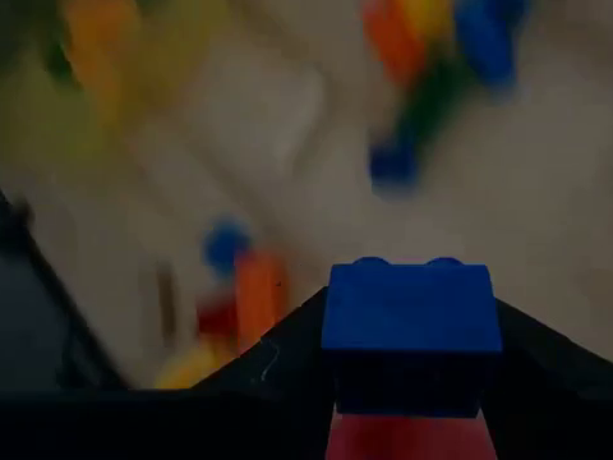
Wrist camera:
Side to side, the width of the small blue brick @ (411, 337) is about three centimetres.
